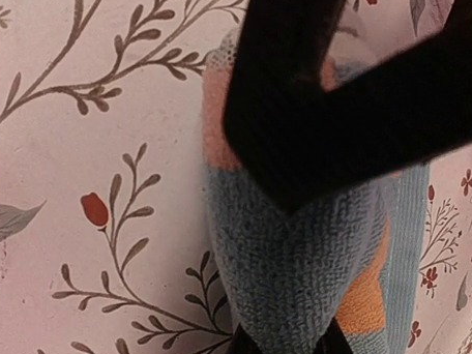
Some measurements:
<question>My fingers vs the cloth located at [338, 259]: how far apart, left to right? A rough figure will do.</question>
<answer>1 cm right.</answer>
